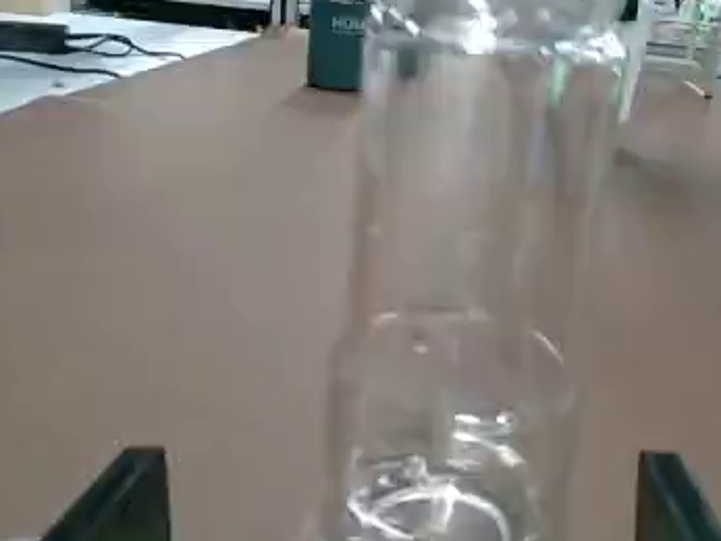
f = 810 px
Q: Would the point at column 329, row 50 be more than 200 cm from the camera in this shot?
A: nope
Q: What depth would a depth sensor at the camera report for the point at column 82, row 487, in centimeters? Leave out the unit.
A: 24.7
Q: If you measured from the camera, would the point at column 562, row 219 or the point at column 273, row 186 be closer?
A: point at column 562, row 219
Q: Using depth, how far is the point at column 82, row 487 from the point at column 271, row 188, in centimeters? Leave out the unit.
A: 31.0
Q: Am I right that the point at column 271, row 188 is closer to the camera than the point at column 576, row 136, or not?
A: nope
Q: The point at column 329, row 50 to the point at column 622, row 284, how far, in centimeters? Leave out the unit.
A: 55.2
